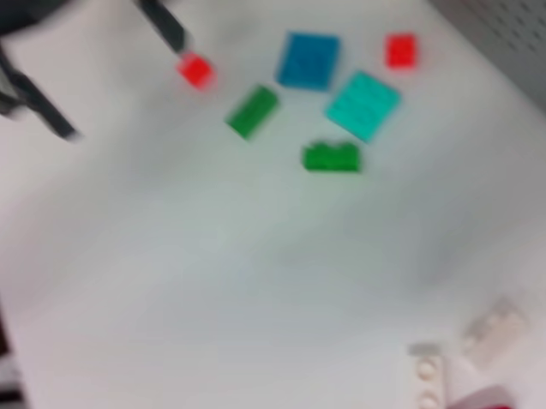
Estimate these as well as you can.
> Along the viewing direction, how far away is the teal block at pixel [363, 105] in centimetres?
Roughly 29.1 centimeters
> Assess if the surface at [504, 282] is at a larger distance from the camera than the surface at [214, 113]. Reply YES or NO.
NO
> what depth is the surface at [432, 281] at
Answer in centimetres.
Roughly 26.5 centimeters
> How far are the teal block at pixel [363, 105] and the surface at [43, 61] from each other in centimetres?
Roughly 23.3 centimeters
